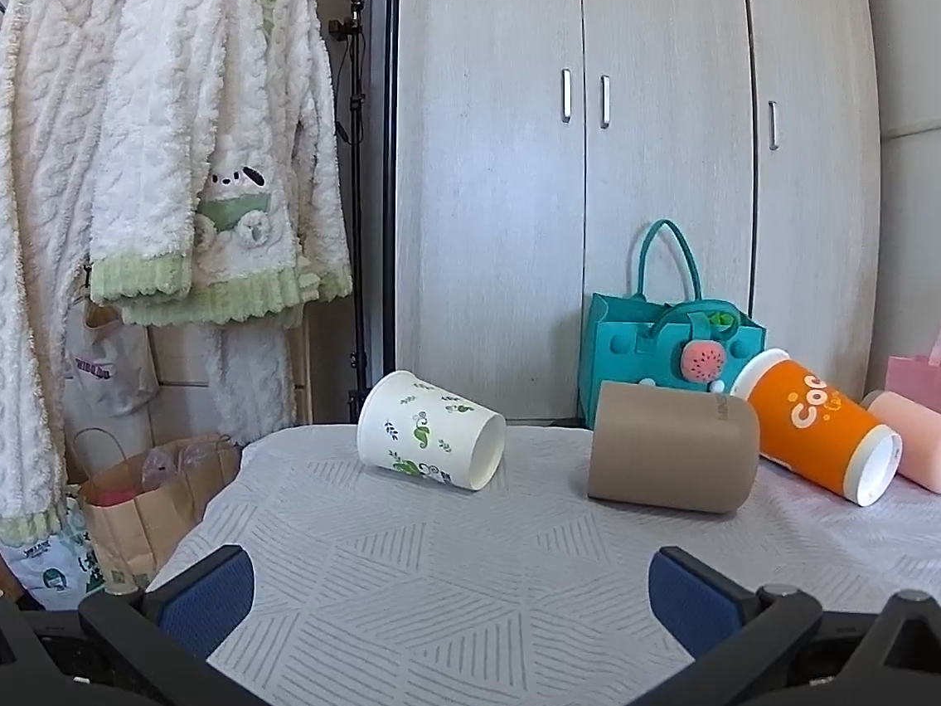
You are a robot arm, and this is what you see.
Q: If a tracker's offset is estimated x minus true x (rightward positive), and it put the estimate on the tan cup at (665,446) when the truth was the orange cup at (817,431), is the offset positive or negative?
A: Negative
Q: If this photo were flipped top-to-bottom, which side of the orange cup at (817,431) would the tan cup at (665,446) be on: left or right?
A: Left
